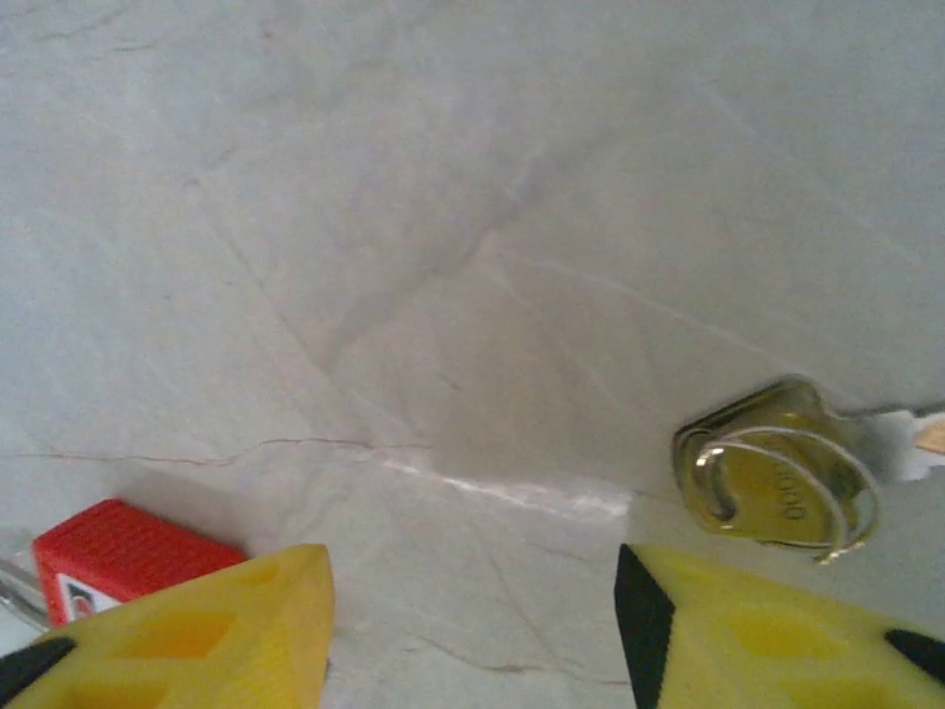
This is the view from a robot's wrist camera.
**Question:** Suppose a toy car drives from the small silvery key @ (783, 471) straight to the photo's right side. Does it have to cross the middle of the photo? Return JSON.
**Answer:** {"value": "no"}

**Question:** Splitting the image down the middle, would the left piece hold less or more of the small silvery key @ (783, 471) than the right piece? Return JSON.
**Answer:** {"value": "less"}

